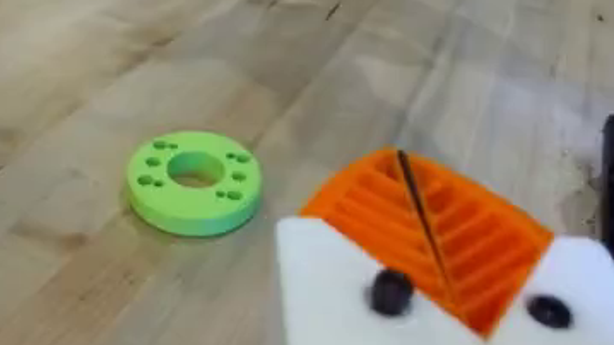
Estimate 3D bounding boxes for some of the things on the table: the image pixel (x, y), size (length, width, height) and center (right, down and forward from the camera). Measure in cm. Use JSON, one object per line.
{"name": "green plastic ring", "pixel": [180, 183], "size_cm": [8.5, 8.1, 2.2], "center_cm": [-7.5, 0.9, 40.5]}

